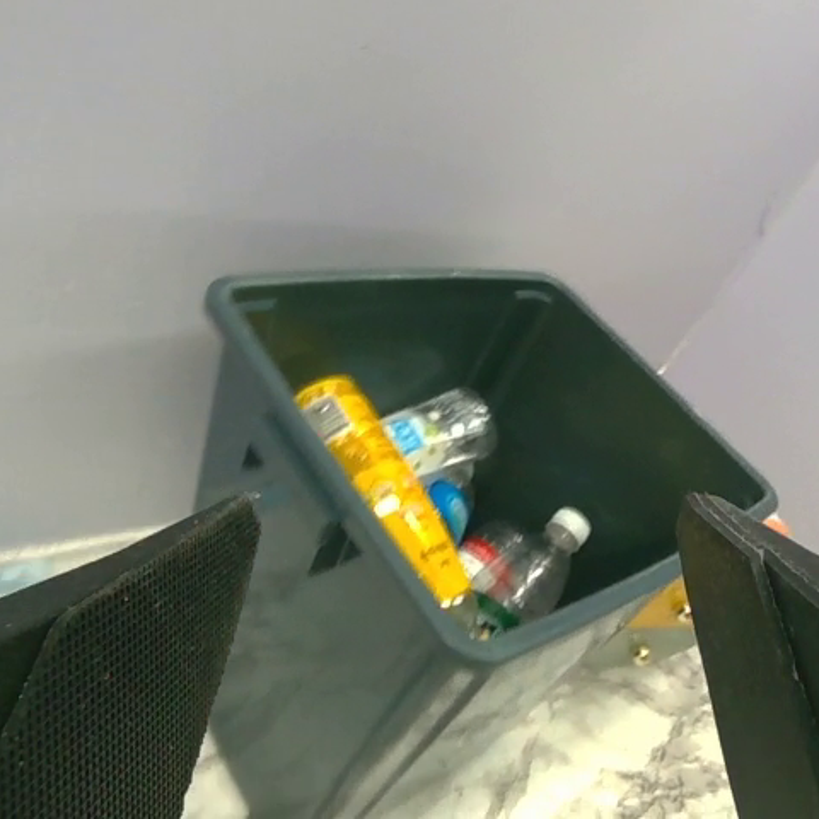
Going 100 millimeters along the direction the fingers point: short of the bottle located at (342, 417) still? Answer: yes
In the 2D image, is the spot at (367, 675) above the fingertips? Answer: no
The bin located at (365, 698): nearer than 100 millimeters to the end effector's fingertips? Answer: no
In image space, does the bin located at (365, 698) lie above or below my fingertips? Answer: below
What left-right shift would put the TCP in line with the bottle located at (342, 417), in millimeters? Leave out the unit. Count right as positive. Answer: -96
